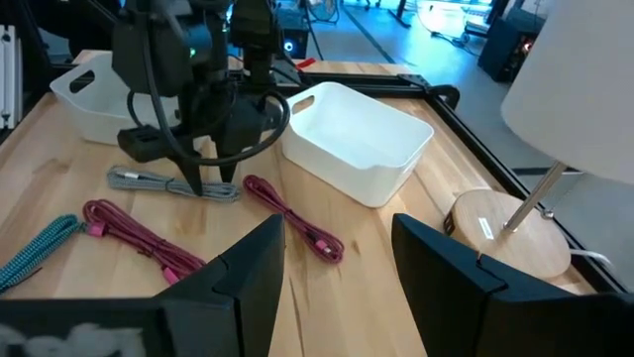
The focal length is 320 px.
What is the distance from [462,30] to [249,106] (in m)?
4.473

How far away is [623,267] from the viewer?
156.8cm

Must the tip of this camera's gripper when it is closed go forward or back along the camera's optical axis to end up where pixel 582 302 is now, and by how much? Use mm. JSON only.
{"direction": "back", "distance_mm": 65}

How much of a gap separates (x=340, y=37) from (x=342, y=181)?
11.159 feet

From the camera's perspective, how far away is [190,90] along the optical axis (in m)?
0.325

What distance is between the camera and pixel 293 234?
1.266 feet

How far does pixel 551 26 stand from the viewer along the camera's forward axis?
0.871 ft

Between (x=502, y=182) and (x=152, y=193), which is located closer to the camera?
(x=152, y=193)

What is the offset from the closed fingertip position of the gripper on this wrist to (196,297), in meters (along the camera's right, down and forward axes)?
(-0.032, 0.003, -0.052)

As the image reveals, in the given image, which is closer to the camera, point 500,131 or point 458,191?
point 458,191

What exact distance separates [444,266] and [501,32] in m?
3.773

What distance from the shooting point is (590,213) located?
184.8 cm

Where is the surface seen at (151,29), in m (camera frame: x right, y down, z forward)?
(-0.125, -0.112, 0.243)

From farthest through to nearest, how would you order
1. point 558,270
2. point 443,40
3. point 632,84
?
point 443,40 > point 558,270 > point 632,84

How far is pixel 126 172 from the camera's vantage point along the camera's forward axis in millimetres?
409

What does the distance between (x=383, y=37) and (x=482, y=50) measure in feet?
3.485

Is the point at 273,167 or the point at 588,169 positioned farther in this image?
the point at 273,167

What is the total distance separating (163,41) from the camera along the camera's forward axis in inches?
9.67

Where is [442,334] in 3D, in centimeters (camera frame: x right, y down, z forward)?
(3.2, 4.0, 8.0)

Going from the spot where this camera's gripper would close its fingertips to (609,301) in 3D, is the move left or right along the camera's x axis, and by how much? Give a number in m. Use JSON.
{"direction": "right", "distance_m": 0.027}

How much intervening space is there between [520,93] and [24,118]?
2.151ft

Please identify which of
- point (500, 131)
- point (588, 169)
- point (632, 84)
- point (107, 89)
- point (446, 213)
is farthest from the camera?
point (500, 131)

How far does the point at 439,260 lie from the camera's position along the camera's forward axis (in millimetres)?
80

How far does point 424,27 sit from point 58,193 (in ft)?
15.305

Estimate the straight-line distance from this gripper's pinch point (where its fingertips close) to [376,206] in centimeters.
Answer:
33.6

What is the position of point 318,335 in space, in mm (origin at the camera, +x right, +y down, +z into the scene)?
(3, 149, 300)

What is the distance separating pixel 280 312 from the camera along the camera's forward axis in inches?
12.31
